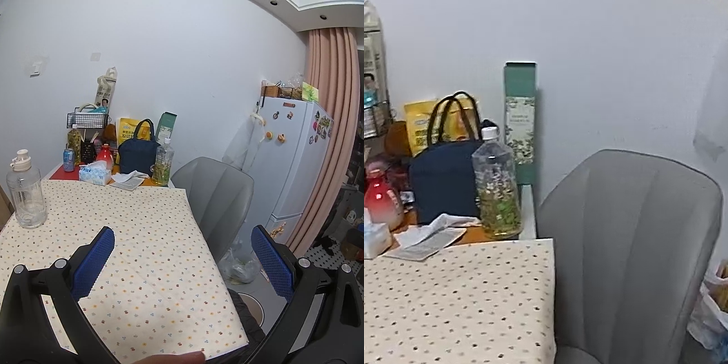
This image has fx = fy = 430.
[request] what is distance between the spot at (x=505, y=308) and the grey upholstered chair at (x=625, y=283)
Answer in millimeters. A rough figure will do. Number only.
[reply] 310
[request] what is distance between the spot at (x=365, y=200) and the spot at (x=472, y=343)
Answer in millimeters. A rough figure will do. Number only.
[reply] 554
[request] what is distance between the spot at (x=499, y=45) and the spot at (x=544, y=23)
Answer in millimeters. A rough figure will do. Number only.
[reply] 144
